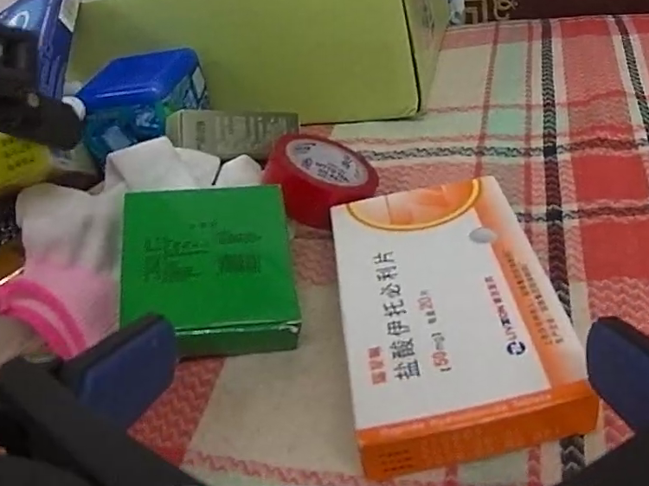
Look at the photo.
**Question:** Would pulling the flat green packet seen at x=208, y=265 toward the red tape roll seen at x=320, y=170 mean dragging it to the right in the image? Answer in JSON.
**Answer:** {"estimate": "yes"}

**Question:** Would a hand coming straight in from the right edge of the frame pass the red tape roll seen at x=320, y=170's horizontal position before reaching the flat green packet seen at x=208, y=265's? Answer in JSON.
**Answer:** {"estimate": "yes"}

